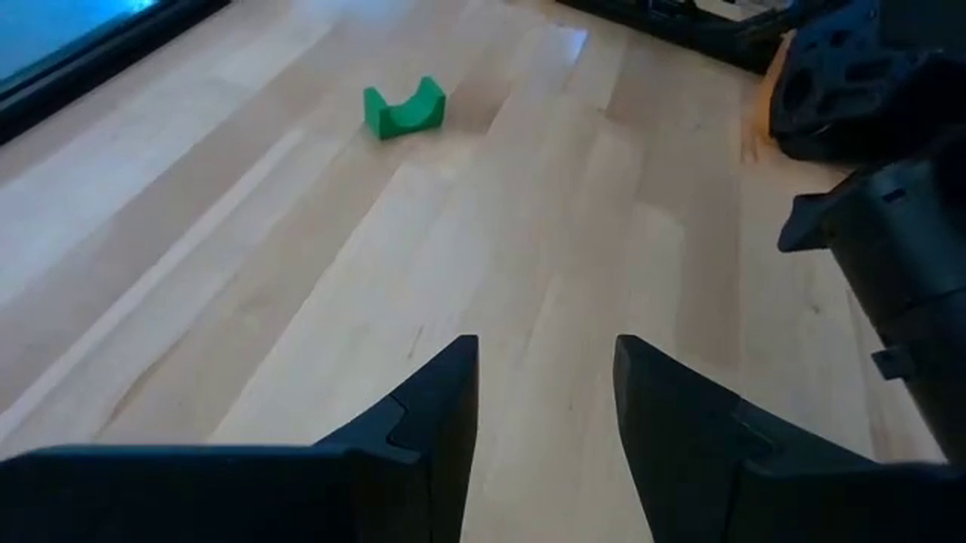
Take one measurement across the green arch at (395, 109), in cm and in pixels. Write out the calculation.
Actual span ≈ 6.9 cm
Opposite edges: (364, 116), (446, 99)
Span in pixels = √((446 − 364)² + (116 − 99)²) = 84 px
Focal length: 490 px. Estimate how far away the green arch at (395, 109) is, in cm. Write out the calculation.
Depth = focal length × actual span ÷ span in pixels = 490 × 6.9 ÷ 84 = 40.2 cm
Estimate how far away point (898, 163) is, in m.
0.183
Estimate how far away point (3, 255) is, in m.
0.288
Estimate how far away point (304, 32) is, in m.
0.471
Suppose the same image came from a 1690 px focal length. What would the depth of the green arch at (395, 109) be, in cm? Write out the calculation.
Depth = focal length × actual span ÷ span in pixels = 1690 × 6.9 ÷ 84 = 138.8 cm
